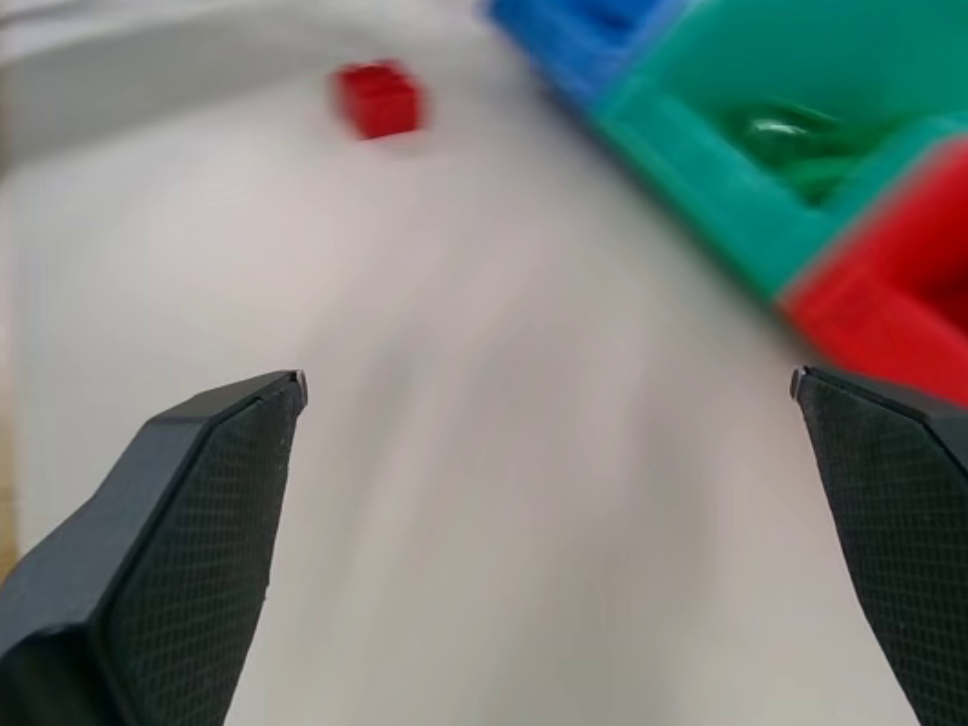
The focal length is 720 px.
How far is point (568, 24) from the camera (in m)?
0.311
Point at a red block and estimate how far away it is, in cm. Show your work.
Pixel: (377, 95)
Endpoints: (339, 104), (420, 94)
Span in pixels = √((420 − 339)² + (104 − 94)²) = 82 px
Actual span ≈ 3.6 cm
Distance = focal length × actual span / span in pixels = 720 × 3.6 / 82 = 31.6 cm
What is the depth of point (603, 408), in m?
0.216
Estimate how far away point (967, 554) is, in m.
0.066
